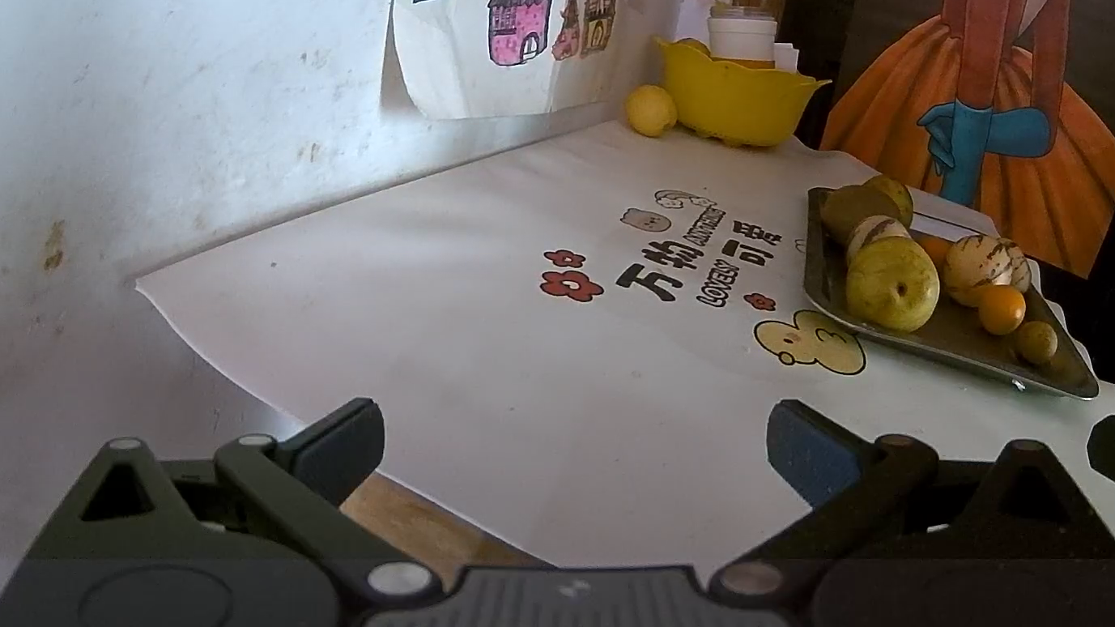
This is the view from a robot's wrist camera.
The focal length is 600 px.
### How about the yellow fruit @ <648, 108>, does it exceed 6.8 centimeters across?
No

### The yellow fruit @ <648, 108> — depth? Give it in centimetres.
62

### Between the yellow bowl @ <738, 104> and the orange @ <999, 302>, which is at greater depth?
yellow bowl

